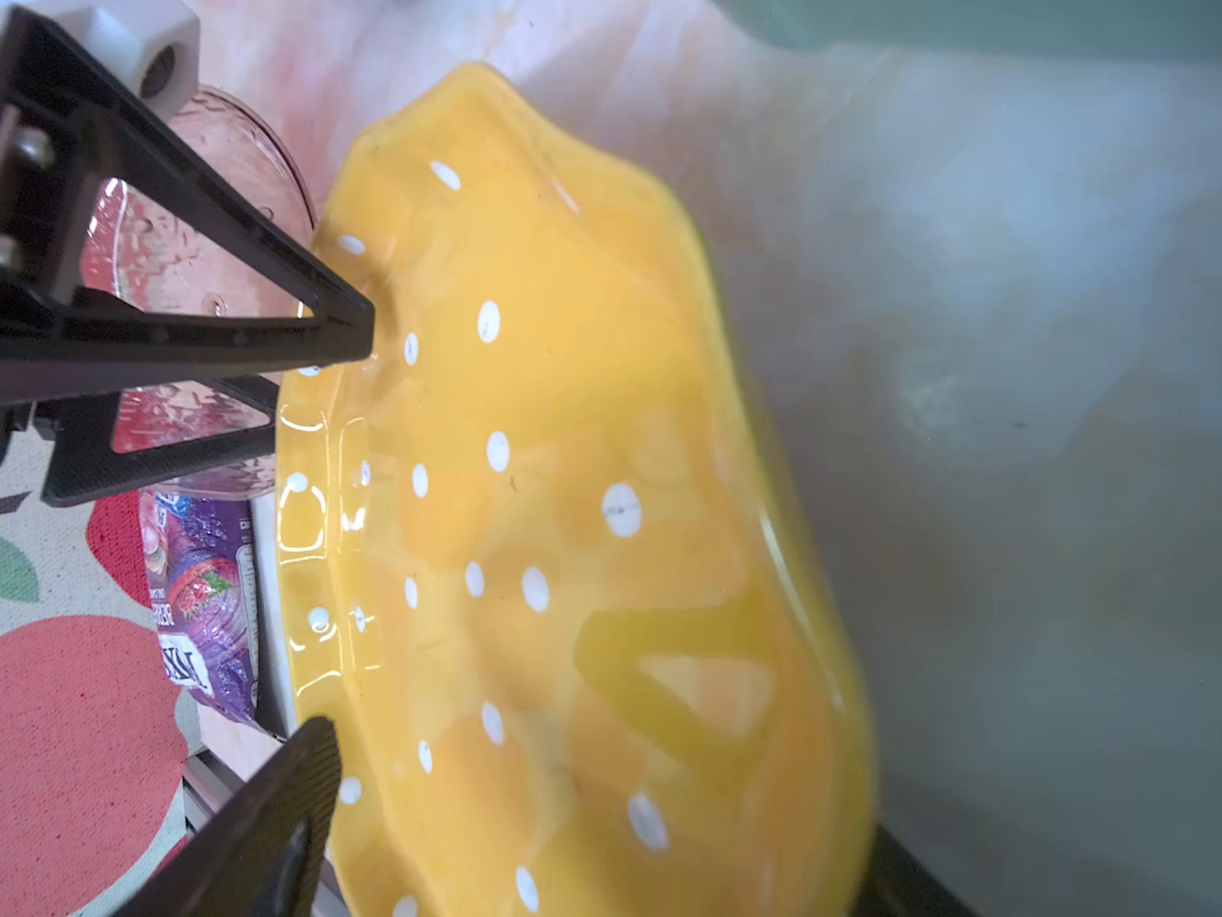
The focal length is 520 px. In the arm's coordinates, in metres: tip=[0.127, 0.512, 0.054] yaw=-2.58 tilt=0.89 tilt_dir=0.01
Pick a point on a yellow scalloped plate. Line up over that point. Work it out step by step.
Yellow scalloped plate: at (473, 623)
Going straight down, the gripper lands at: (635, 679)
Offset right in the picture ≈ -0.041 m
Offset up in the picture ≈ 0.004 m
Picture right, in the arm's axes = (cos(yaw), sin(yaw)) = (cos(-2.58), sin(-2.58)) = (-0.846, -0.533)
Picture up, in the arm's axes = (-sin(yaw), cos(yaw)) = (0.533, -0.846)
Move = offset right * picture right + offset up * picture up = -0.041 * (-0.846, -0.533) + 0.004 * (0.533, -0.846) = (0.037, 0.018) m
Target = tip + move = (0.127, 0.512) + (0.037, 0.018) = (0.164, 0.530) m
Distance to move = sqrt(0.037^2 + 0.018^2) = 0.041 m
Lined up before moving (within 0.02 m)? 0.041 >= 0.02, so no
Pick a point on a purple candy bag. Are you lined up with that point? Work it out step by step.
Purple candy bag: at (196, 535)
Going straight down, the gripper lands at: (635, 679)
Offset right in the picture ≈ -0.231 m
Offset up in the picture ≈ 0.000 m
Picture right, in the arm's axes = (cos(yaw), sin(yaw)) = (cos(-2.58), sin(-2.58)) = (-0.846, -0.533)
Picture up, in the arm's axes = (-sin(yaw), cos(yaw)) = (0.533, -0.846)
Move = offset right * picture right + offset up * picture up = -0.231 * (-0.846, -0.533) + 0.000 * (0.533, -0.846) = (0.195, 0.123) m
Target = tip + move = (0.127, 0.512) + (0.195, 0.123) = (0.322, 0.635) m
Distance to move = sqrt(0.195^2 + 0.123^2) = 0.231 m
Lined up (within 0.02 m)? 0.231 >= 0.02, so no
